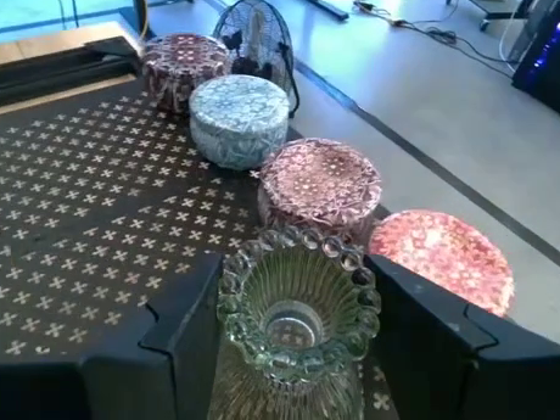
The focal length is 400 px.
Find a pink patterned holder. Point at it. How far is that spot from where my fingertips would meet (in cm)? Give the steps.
Where the fingertips would meet: pixel (300, 269), depth ≈ 10.9 cm
Pink patterned holder: pixel (320, 189), depth ≈ 19.4 cm
Ahead = object depth - fingertip depth = 19.4 - 10.9 = 8.5 cm
Right of the fingertips ≈ 1.8 cm
Down from the fingertips ≈ -2.5 cm
Distance = √(ahead² + right² + down²) = √(8.5² + 1.8² + (-2.5)²) = 9.0 cm
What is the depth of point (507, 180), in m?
1.729
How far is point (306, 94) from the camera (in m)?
2.107
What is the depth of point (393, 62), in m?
2.429
